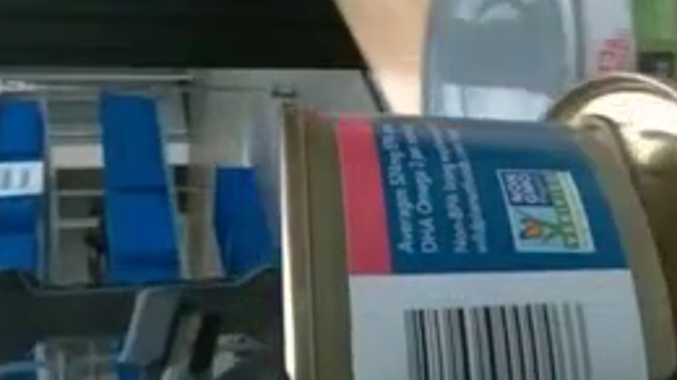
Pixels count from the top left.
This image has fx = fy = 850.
**Question:** the depth at the gold-lidded tin at (x=475, y=360)? Give it in centimeters.
**Answer:** 8.7 centimetres or so.

**Question:** Determine the distance from the gold-lidded tin at (x=475, y=360) to point (x=519, y=61). Give it in centimeters.
**Answer:** Somewhere around 12.5 centimetres.

**Question:** How far does the camera sit from point (x=519, y=61)? Give it in centimeters.
**Answer:** Around 19.8 centimetres.

**Question:** Can you measure point (x=605, y=193) to point (x=469, y=105)? Give it in centimeters.
**Answer:** approx 12.8 centimetres

**Question:** How far from the camera would you say point (x=84, y=160) is? Give it in centimeters.
**Answer:** 420.2 centimetres or so.

**Question:** closer to camera: point (x=11, y=53) or point (x=469, y=105)?
**Answer:** I'd say point (x=469, y=105).

**Question:** Which is closer to where the photo was taken from, point (x=32, y=214) or point (x=605, y=193)?
**Answer:** Point (x=605, y=193), by the look of it.

